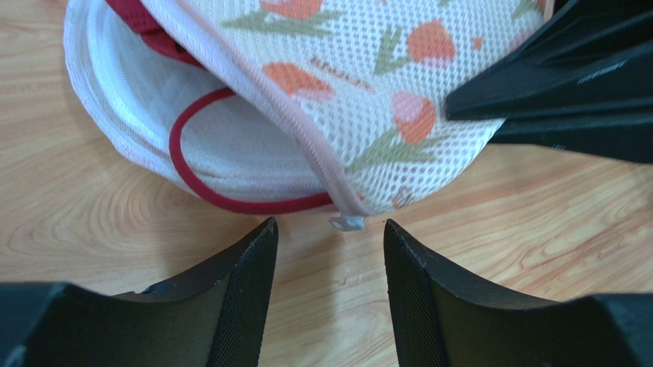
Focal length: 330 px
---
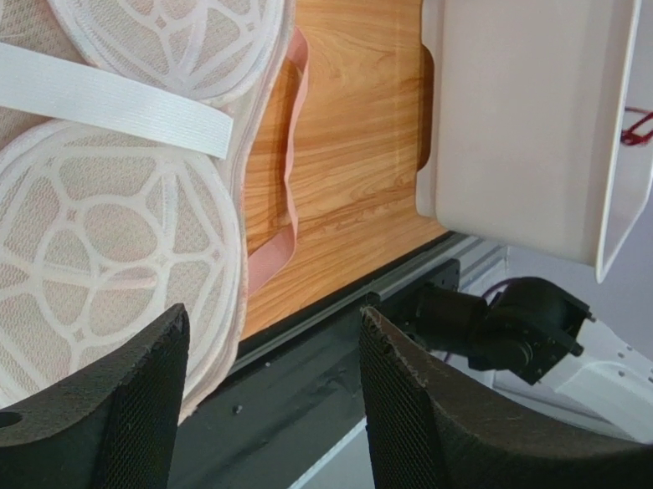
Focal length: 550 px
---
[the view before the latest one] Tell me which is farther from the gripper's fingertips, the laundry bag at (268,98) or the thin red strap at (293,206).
The laundry bag.
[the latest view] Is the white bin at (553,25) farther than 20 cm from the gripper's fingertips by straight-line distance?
Yes.
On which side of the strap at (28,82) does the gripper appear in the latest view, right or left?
Right.
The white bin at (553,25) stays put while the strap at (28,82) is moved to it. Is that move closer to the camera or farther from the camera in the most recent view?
Farther.
